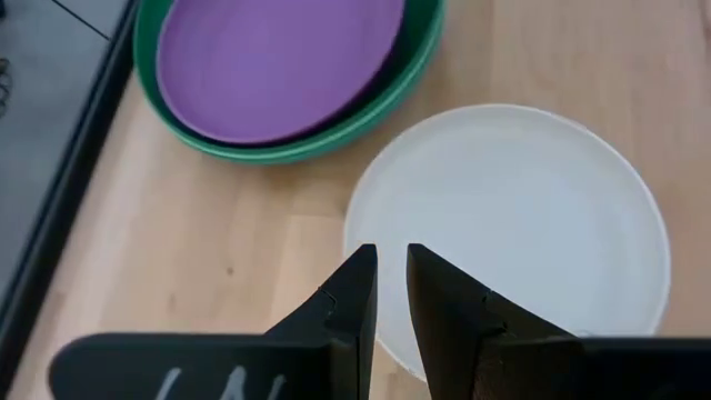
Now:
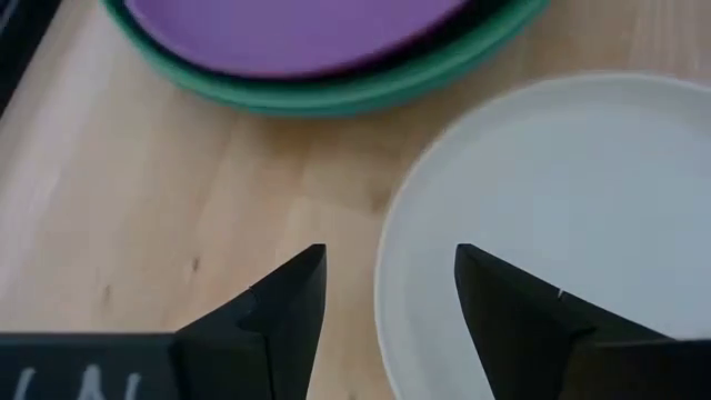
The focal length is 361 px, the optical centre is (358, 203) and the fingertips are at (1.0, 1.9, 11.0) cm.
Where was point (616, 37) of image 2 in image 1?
[479, 80]
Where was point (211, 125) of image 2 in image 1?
[228, 176]
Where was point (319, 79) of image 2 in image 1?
[298, 135]
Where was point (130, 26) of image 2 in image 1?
[169, 118]
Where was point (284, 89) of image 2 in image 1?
[275, 146]
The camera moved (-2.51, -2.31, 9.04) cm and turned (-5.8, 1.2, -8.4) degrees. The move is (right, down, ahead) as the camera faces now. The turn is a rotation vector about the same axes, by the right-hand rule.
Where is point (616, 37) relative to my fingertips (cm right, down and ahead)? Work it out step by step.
Match in image 1: (479, 80)
Lens distortion: small
Without the rotation = (479, 80) rotated by (5.8, -1.2, 8.4) degrees = (495, 58)
Parallax in x = 495 - 616 = -121 px
Pixels from centre = 495 - 358 = 137 px
Depth = (focal length × move right - pixels from centre × move ahead) / parallax = (361 × (-2.51) - 137 × 9.04) / (-121) = (-906.11 - 1238.48) / (-121) = -2144.59 / (-121) = 17.7 cm
Right of the camera ≈ 12.8 cm
Down from the camera ≈ -8.3 cm
Offset = (right, down, depth) - fingertips = (12.8, -8.3, 17.7) - (1.0, 1.9, 11.0) = (11.8, -10.2, 6.7) cm
Would the fingertips close on that exact spot? no
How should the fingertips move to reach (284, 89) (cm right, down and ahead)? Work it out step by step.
Match in image 1: (275, 146)
Lens distortion: small
Without the rotation = (275, 146) rotated by (5.8, -1.2, 8.4) degrees = (277, 95)
Parallax in x = 277 - 284 = -7 px, too small to triangulate
Depth by eye ≈ 15.0 cm
Right of the camera = (x - centre x) × depth / focal length = (284 - 358) × 15.0 / 361 = -3.1 cm
Down from the camera = (y - centre y) × depth / focal length = (89 - 203) × 15.0 / 361 = -4.7 cm
Offset = (right, down, depth) - fingertips = (-3.1, -4.7, 15.0) - (1.0, 1.9, 11.0) = (-4.1, -6.6, 4.0) cm
Would the fingertips close on that exact spot? no
